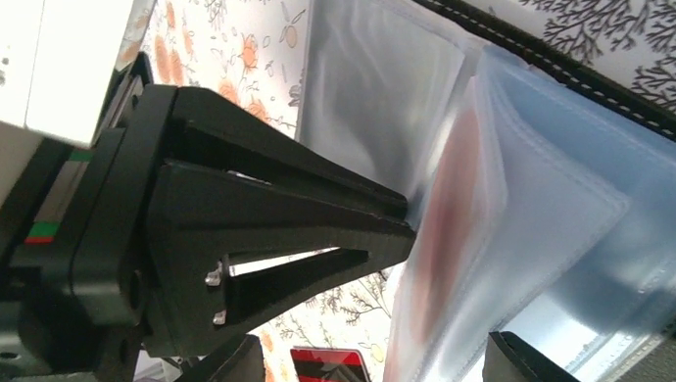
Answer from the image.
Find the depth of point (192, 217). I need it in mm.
About 98 millimeters.
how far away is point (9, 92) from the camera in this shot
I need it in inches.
Depth: 2.8 inches.
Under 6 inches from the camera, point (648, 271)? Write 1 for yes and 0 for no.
1
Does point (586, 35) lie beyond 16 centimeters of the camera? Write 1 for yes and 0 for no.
0
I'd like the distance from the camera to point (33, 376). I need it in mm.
It's about 88 millimeters away.
